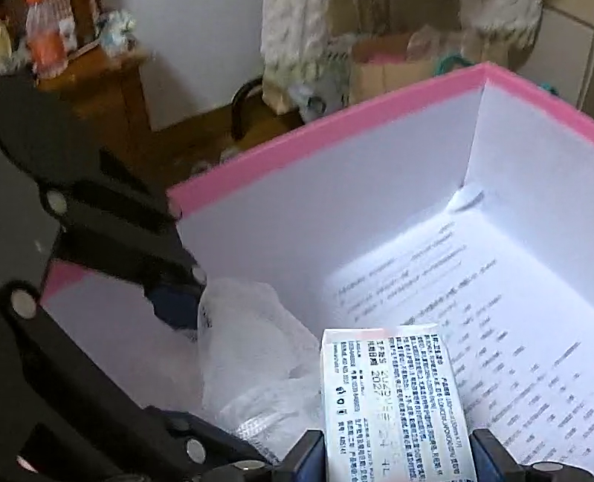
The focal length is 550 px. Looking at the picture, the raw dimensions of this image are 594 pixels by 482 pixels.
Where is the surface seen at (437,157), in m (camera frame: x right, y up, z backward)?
(0.082, 0.051, -0.321)

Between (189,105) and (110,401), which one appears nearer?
(110,401)

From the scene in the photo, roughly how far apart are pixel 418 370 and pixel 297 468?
0.05 m

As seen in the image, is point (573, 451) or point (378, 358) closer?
point (378, 358)

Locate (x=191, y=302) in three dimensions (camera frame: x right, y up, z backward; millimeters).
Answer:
(-37, -21, -192)

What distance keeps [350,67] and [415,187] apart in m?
0.79

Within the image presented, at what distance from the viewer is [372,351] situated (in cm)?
15.9

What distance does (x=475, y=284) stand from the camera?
1.044 ft

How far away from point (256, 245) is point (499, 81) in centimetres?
16.3

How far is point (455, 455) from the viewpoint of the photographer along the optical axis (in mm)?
127

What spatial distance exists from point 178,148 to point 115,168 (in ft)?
4.68

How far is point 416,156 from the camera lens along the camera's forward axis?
0.31m

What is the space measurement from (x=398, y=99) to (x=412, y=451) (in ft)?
0.63

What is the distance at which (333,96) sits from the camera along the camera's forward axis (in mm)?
1218

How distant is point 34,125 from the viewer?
165 mm

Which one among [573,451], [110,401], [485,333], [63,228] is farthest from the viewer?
[485,333]

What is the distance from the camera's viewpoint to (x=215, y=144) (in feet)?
5.28

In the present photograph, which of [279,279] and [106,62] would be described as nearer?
[279,279]

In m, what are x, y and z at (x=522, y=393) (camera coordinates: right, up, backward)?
(0.117, -0.079, -0.265)

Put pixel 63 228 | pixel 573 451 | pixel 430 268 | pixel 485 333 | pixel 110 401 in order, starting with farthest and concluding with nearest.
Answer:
1. pixel 430 268
2. pixel 485 333
3. pixel 573 451
4. pixel 63 228
5. pixel 110 401

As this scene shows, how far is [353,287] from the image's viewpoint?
0.32 metres

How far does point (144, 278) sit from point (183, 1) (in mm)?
1345

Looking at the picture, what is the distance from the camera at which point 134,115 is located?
1071mm
